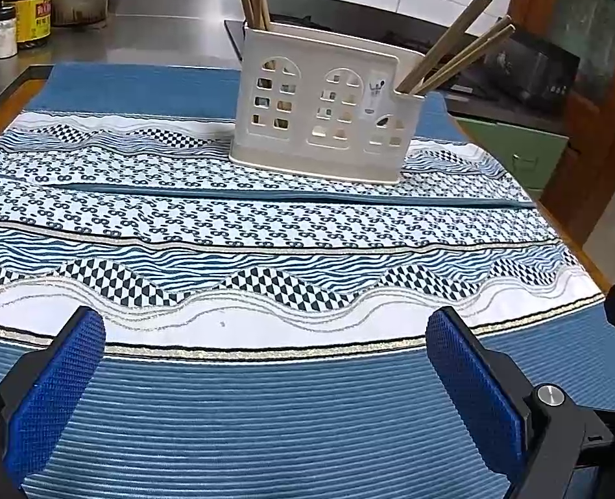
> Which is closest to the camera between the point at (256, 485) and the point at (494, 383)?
the point at (494, 383)
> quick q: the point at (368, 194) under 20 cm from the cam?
no
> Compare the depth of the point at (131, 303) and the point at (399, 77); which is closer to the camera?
the point at (131, 303)
